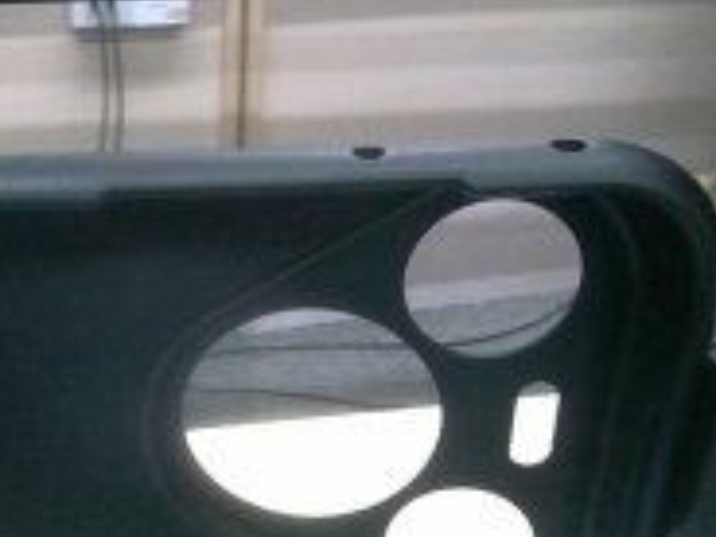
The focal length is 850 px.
> Would you say the black phone case at pixel column 293, row 457 lies more than 16 centimetres from where the camera is?
Yes
> What is the distance between the camera and the spot at column 644, row 328? A rough figure will do. Write numbers in words.
Nine centimetres
> Camera distance of the spot at column 44, row 301? A rough figure will do. Write numbers in words.
Eight centimetres
> What's the distance to the spot at column 60, row 235 from the camera position? A rough figure will do. Write numbers in words.
Eight centimetres
